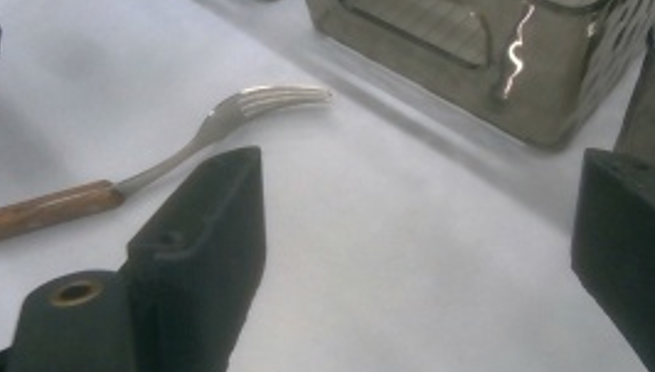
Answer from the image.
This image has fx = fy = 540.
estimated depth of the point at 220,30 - 305 millimeters
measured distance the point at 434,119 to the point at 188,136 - 118 millimeters
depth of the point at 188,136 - 264 millimeters
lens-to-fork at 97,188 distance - 239 millimeters
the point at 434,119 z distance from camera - 240 millimeters
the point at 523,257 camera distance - 197 millimeters
